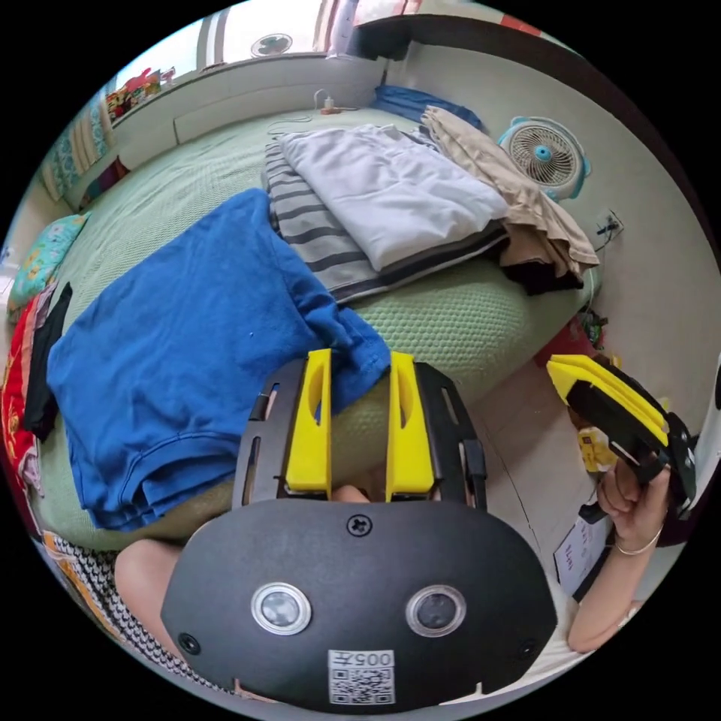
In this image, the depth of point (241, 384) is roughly 20cm.
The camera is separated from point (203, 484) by 18cm.
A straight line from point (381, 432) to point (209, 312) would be 26cm long.
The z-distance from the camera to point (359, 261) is 25cm.
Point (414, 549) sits 4cm from the camera.
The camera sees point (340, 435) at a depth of 22cm.
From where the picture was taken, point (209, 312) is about 22cm away.
